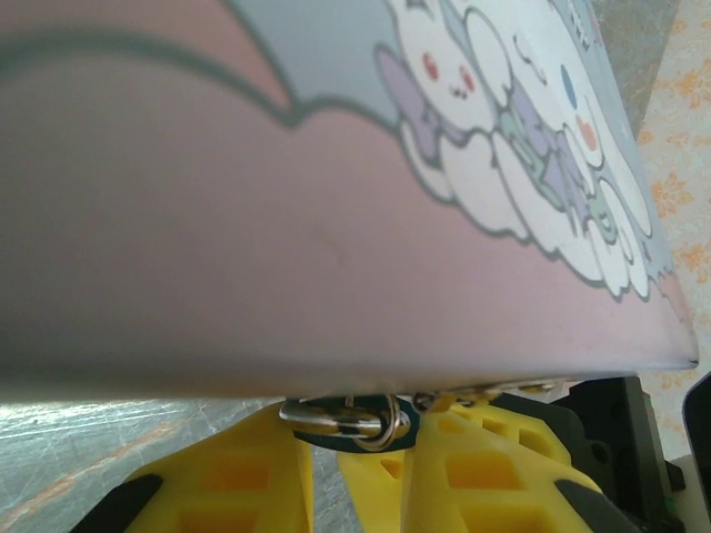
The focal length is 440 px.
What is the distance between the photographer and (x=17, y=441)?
128mm

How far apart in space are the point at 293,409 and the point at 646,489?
120 mm

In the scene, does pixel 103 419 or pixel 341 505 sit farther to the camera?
pixel 341 505

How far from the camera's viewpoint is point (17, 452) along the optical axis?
12.9 centimetres

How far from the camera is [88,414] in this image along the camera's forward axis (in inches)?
5.55

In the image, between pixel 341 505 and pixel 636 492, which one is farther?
pixel 341 505

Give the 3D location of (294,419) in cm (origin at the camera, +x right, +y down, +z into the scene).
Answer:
(-0.9, 2.5, 7.2)

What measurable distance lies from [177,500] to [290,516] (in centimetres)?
1.6

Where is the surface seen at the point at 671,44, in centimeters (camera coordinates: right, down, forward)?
(41.9, -29.0, 56.5)

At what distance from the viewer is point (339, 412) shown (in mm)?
72

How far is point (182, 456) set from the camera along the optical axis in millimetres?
70

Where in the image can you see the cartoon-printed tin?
(334, 200)

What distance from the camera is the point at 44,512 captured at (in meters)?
0.140

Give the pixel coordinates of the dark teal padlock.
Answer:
[334,442]

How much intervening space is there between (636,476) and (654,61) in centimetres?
52.3

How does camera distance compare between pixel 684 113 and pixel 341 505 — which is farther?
pixel 684 113

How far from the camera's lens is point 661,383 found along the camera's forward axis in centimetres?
55.7

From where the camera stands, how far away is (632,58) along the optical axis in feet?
1.403
